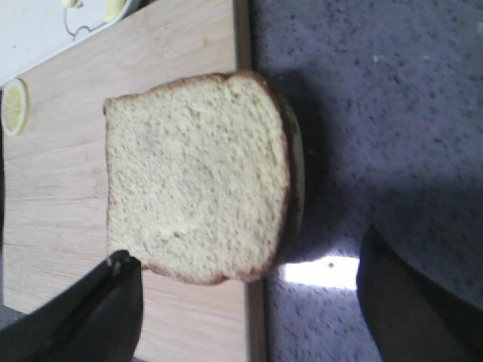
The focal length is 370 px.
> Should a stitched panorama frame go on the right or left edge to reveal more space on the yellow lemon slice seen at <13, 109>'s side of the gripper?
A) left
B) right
A) left
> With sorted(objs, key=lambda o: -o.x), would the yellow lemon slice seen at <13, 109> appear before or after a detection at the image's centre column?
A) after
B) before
A) after
